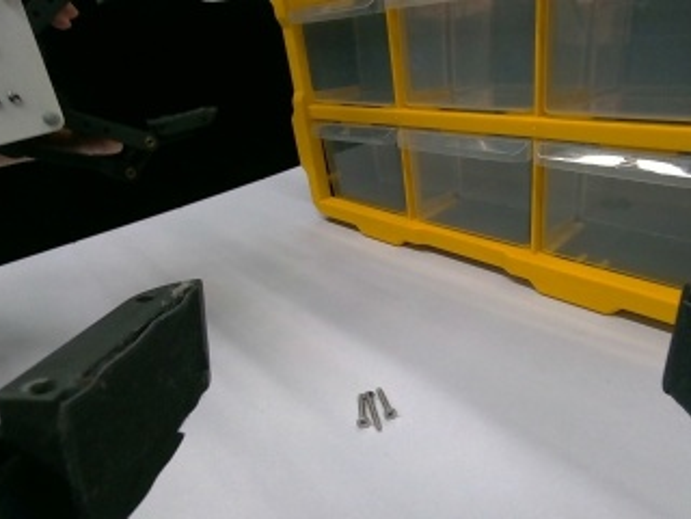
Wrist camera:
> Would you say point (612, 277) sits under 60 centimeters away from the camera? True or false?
True
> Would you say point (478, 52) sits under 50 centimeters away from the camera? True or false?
True
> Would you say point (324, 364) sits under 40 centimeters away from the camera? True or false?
True
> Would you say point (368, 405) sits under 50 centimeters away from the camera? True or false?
True
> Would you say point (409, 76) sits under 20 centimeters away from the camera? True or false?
False
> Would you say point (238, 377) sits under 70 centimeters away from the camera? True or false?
True
